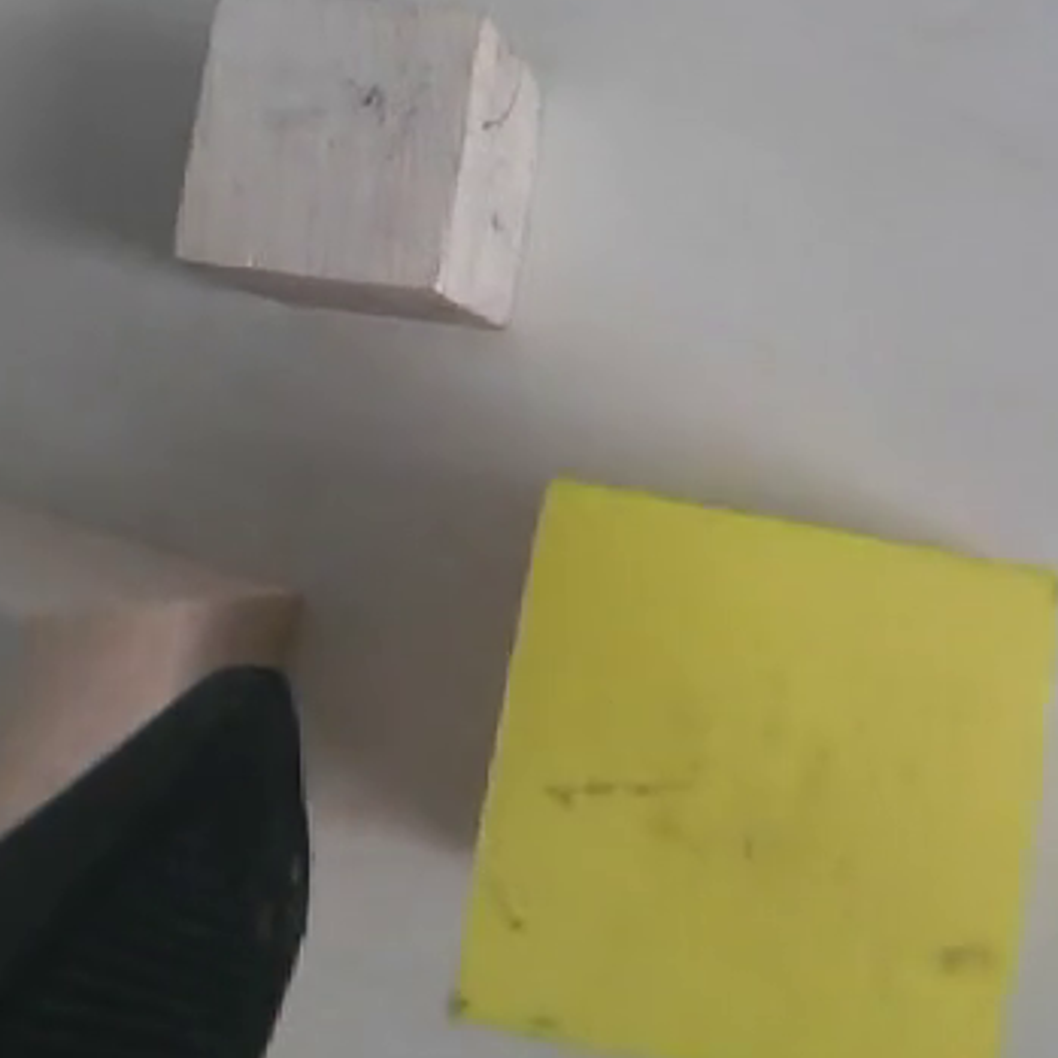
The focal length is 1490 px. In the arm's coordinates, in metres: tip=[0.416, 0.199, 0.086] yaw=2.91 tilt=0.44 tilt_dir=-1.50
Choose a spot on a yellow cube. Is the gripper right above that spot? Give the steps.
Yellow cube: at (768, 783)
Going straight down, the gripper lands at: (763, 681)
Offset right in the picture ≈ 0.001 m
Offset up in the picture ≈ -0.011 m
Picture right, in the arm's axes = (cos(yaw), sin(yaw)) = (cos(2.91), sin(2.91)) = (-0.973, 0.230)
Picture up, in the arm's axes = (-sin(yaw), cos(yaw)) = (-0.230, -0.973)
Move = offset right * picture right + offset up * picture up = 0.001 * (-0.973, 0.230) + (-0.011) * (-0.230, -0.973) = (0.002, 0.011) m
Goal = tip + move = (0.416, 0.199) + (0.002, 0.011) = (0.418, 0.210) m
Distance to move = sqrt(0.002^2 + 0.011^2) = 0.011 m
Lined up (within 0.02 m)? 0.011 < 0.02, so yes
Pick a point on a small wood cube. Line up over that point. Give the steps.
Small wood cube: at (371, 131)
Going straight down, the gripper lands at: (763, 681)
Offset right in the picture ≈ -0.058 m
Offset up in the picture ≈ 0.068 m
Picture right, in the arm's axes = (cos(yaw), sin(yaw)) = (cos(2.91), sin(2.91)) = (-0.973, 0.230)
Picture up, in the arm's axes = (-sin(yaw), cos(yaw)) = (-0.230, -0.973)
Move = offset right * picture right + offset up * picture up = -0.058 * (-0.973, 0.230) + 0.068 * (-0.230, -0.973) = (0.041, -0.080) m
Goal = tip + move = (0.416, 0.199) + (0.041, -0.080) = (0.457, 0.119) m
Distance to move = sqrt(0.041^2 + (-0.080)^2) = 0.090 m
Already lined up (within 0.02 m)? 0.090 >= 0.02, so no
